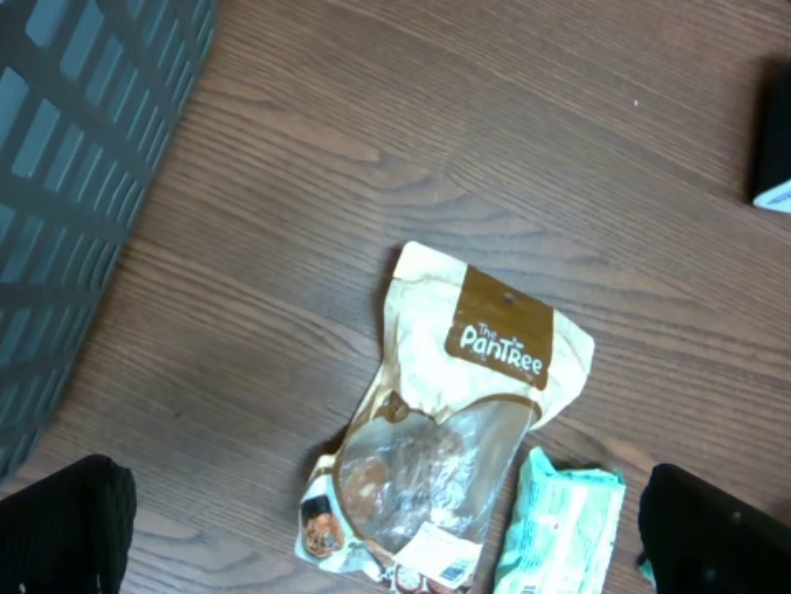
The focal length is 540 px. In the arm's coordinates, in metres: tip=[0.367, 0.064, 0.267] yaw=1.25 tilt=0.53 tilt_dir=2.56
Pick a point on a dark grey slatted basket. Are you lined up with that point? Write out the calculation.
Dark grey slatted basket: pixel (20, 98)
Spot straight below the gripper: (321, 368)
Gap right in the image ~ -0.101 m
Gap up in the image ~ 0.098 m
Image right, in the arm's axes = (cos(yaw), sin(yaw)) = (cos(1.25), sin(1.25)) = (0.315, 0.949)
Image up, in the arm's axes = (-sin(yaw), cos(yaw)) = (-0.949, 0.315)
Move = gap right * image right + gap up * image up = -0.101 * (0.315, 0.949) + 0.098 * (-0.949, 0.315) = (-0.125, -0.065) m
New position = tip + move = (0.367, 0.064) + (-0.125, -0.065) = (0.242, -0.001) m
Distance to move = sqrt((-0.125)**2 + (-0.065)**2) = 0.141 m
Lined up (within 0.02 m)? 0.141 >= 0.02, so no
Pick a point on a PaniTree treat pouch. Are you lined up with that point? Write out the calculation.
PaniTree treat pouch: pixel (485, 365)
Spot straight below the gripper: (321, 368)
Gap right in the image ~ 0.098 m
Gap up in the image ~ 0.005 m
Image right, in the arm's axes = (cos(yaw), sin(yaw)) = (cos(1.25), sin(1.25)) = (0.315, 0.949)
Image up, in the arm's axes = (-sin(yaw), cos(yaw)) = (-0.949, 0.315)
Move = gap right * image right + gap up * image up = 0.098 * (0.315, 0.949) + 0.005 * (-0.949, 0.315) = (0.026, 0.095) m
New position = tip + move = (0.367, 0.064) + (0.026, 0.095) = (0.393, 0.159) m
Distance to move = sqrt(0.026**2 + 0.095**2) = 0.098 m
Lined up (within 0.02 m)? 0.098 >= 0.02, so no
